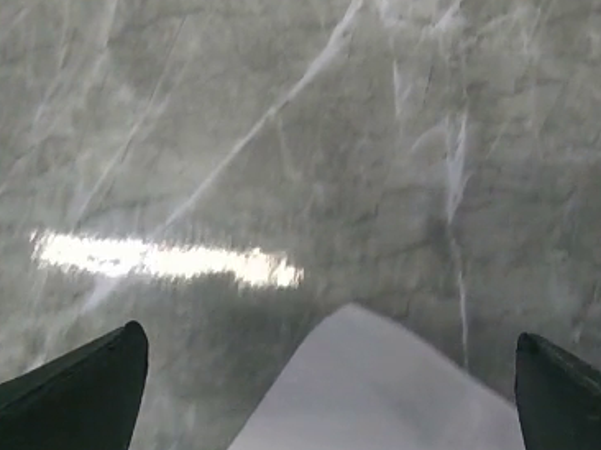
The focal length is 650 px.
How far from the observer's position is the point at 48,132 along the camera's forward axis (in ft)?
0.649

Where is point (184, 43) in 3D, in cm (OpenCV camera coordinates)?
(-3.4, -5.3, 19.7)

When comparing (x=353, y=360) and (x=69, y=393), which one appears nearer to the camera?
(x=69, y=393)

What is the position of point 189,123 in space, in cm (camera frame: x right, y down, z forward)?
(-3.2, -3.0, 19.6)

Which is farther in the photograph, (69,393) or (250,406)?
(250,406)

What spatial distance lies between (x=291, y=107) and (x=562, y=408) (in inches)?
4.68

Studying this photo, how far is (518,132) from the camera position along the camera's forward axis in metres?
0.190

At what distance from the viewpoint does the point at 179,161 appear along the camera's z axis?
195 millimetres

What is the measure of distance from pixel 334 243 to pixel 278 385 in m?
0.045

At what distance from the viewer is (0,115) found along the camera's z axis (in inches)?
7.83

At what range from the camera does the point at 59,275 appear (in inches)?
7.71

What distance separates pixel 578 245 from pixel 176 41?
0.442 feet

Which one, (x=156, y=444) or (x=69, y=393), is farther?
(x=156, y=444)

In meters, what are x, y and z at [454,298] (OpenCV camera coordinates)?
(0.046, 0.022, 0.189)

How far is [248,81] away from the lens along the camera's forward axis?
195 millimetres

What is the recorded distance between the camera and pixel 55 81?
0.651 feet

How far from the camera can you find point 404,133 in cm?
19.2

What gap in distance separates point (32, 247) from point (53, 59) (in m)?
0.056

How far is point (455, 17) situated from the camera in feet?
0.632

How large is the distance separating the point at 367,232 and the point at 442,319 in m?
0.035
